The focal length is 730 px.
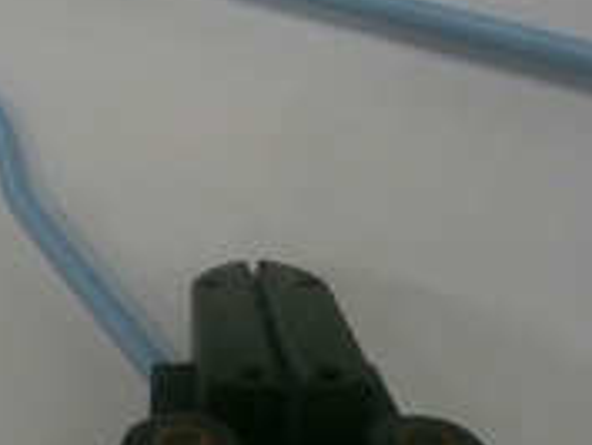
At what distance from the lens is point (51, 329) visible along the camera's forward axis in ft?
0.384

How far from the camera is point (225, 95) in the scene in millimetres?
125

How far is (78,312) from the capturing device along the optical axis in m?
0.117

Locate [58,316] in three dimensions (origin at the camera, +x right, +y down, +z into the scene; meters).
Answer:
(-0.040, 0.016, 0.118)

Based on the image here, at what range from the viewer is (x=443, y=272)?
112mm

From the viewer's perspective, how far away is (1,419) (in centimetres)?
11.4

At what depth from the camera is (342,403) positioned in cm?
7.1

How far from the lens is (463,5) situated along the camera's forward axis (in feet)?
0.405

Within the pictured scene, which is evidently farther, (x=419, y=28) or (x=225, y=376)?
(x=419, y=28)

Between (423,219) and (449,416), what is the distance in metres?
0.030

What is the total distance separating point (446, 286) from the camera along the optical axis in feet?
0.366

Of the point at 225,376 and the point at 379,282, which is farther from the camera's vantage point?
the point at 379,282

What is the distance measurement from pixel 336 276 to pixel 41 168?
0.181 feet

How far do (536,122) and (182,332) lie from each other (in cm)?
6.2

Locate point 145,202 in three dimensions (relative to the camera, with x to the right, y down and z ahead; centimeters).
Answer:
(-2.5, -0.3, 12.1)

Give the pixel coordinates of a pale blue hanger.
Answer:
(31, 209)
